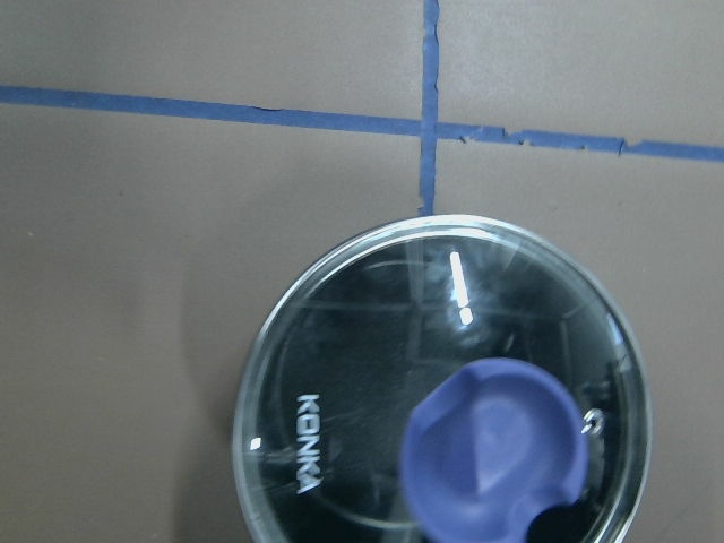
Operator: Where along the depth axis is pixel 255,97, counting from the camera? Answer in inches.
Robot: 12
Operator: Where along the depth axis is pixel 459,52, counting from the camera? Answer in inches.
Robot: 13
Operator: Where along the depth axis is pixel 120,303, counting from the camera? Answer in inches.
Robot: 11
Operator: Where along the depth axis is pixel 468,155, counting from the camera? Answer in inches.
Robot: 13
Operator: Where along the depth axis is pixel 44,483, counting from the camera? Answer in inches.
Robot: 11
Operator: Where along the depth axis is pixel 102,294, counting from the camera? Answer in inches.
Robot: 11
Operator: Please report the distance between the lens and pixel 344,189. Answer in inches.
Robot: 12
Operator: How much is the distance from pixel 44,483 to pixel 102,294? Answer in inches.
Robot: 4
